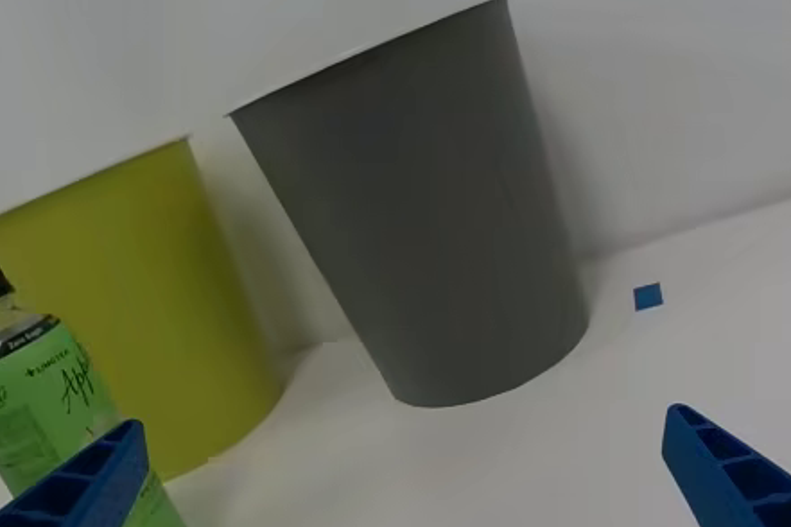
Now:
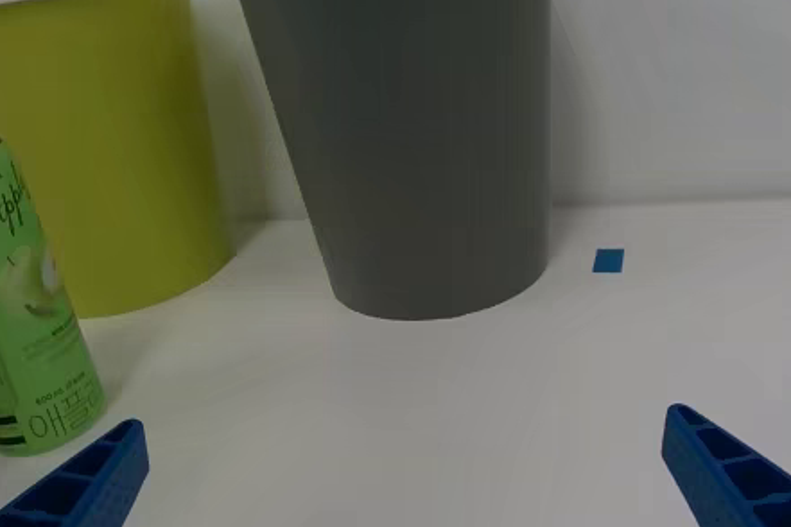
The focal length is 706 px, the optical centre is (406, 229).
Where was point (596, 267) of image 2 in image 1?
[637, 306]
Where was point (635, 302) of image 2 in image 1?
[685, 327]
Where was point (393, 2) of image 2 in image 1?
[385, 109]
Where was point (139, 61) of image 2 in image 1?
[164, 224]
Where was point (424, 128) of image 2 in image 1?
[441, 214]
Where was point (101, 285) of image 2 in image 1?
[170, 445]
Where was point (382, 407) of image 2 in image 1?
[472, 489]
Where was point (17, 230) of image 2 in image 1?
[90, 399]
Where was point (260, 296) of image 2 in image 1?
[324, 417]
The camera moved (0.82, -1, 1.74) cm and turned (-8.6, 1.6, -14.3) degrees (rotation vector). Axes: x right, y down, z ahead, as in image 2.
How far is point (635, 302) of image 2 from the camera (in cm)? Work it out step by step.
Same point in image 1: (685, 327)
Lens distortion: small
Corrected for the turn = (685, 327) rotated by (8.6, -1.6, 14.3) degrees = (639, 283)
Shift in y = 283 - 302 = -19 px
Pixels from centre = 283 - 229 = 54 px
Depth = (focal length * move down - pixels from centre * move ahead) / shift = (706 * (-1) - 54 * 1.74) / (-19) = (-706 - 93.96) / (-19) = -799.96 / (-19) = 42.1 cm
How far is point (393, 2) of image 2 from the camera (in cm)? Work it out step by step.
Same point in image 1: (385, 109)
Lens distortion: small
Corrected for the turn = (385, 109) rotated by (8.6, -1.6, 14.3) degrees = (409, -7)
Shift in x = 409 - 393 = 16 px
Pixels from centre = 409 - 406 = 3 px
Depth = (focal length * move right - pixels from centre * move ahead) / shift = (706 * 0.82 - 3 * 1.74) / 16 = (578.92 - 5.22) / 16 = 573.7 / 16 = 35.9 cm
